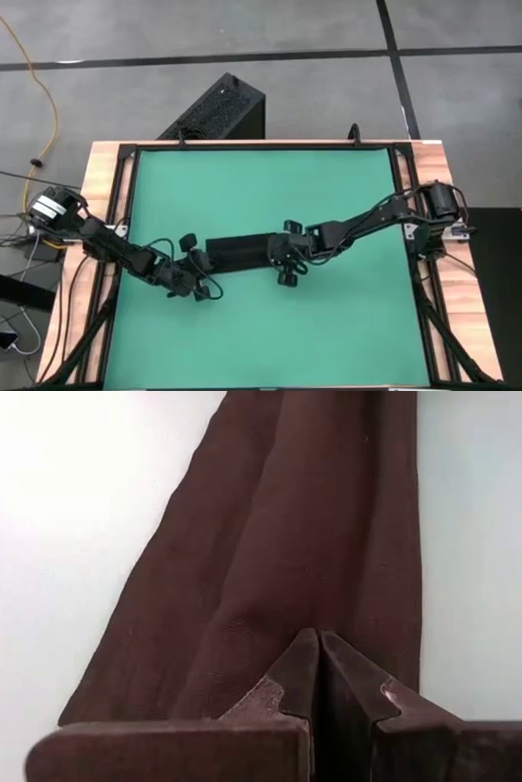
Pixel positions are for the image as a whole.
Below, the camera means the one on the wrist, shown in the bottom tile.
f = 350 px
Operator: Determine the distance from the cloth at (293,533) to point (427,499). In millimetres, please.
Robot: They're about 63 mm apart.
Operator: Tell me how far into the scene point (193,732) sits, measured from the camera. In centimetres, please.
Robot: It's about 3.6 cm away.
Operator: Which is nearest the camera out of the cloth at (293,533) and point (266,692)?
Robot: Point (266,692) is closer to the camera.
